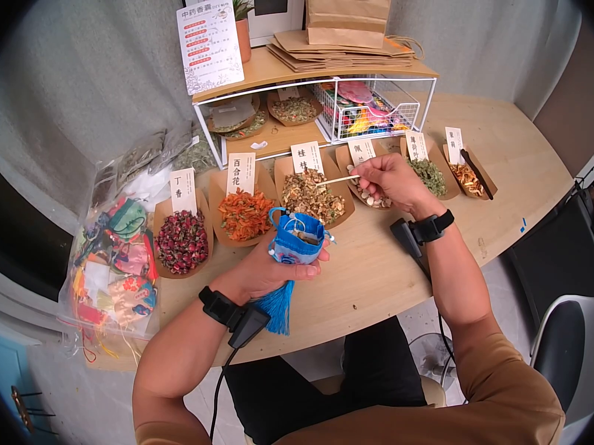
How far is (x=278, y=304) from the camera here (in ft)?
1.088

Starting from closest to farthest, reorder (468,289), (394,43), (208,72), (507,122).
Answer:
(468,289), (208,72), (394,43), (507,122)

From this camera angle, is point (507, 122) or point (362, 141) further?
point (507, 122)

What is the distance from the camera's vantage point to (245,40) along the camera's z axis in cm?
32.9

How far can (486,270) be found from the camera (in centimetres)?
99.8

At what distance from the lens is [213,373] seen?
0.763 metres

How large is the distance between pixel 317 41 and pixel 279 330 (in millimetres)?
513

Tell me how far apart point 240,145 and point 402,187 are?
34.1 cm

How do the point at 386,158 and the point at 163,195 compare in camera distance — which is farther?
the point at 163,195

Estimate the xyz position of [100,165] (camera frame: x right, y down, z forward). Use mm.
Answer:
(-601, -170, 482)

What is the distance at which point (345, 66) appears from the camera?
12.99 inches

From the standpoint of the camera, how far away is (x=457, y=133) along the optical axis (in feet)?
1.479

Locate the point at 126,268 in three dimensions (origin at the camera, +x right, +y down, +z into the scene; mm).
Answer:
(-319, 86, 332)

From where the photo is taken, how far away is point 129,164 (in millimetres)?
426

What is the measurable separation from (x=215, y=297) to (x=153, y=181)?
0.338 meters

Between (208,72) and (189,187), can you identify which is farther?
(189,187)

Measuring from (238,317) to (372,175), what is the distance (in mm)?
293

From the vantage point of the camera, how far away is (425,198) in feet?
0.954

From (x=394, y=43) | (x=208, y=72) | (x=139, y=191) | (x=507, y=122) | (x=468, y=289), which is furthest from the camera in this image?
(x=507, y=122)

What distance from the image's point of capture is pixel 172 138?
44.8cm

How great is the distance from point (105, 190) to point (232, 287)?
452 mm

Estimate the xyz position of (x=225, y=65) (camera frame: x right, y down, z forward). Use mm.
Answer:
(-122, -261, 301)

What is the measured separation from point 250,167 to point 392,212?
0.284 meters
